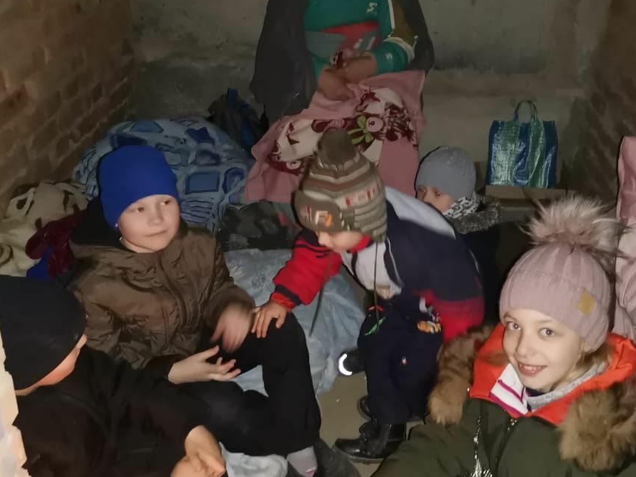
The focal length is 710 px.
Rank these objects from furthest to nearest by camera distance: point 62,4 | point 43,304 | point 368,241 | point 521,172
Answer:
1. point 521,172
2. point 62,4
3. point 368,241
4. point 43,304

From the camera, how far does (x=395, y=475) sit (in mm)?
1671

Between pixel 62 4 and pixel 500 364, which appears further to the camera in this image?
pixel 62 4

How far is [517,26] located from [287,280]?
2191 mm

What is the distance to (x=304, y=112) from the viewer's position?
3.17 meters

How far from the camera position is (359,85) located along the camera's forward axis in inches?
126

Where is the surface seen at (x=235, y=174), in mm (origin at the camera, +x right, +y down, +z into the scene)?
(-379, -294, 3290)

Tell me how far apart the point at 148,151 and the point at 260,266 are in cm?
84

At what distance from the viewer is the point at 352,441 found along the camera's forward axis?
2286 millimetres

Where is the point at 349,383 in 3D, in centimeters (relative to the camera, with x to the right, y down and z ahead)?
(11, 52, 258)

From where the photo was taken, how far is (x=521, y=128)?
3585mm

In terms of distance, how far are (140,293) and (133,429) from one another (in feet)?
1.36

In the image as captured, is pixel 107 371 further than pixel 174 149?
No

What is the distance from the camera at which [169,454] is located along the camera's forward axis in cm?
173

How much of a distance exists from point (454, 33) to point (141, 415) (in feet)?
8.79

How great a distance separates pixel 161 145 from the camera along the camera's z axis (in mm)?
3325

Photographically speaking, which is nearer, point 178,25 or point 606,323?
point 606,323

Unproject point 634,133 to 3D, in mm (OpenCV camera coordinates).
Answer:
(1403, -464, 3047)

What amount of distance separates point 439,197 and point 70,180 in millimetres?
1540

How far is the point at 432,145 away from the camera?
12.5 feet

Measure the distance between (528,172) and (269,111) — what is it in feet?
4.53

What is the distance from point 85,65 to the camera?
3344 millimetres

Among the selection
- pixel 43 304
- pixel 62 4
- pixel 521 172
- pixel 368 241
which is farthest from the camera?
pixel 521 172
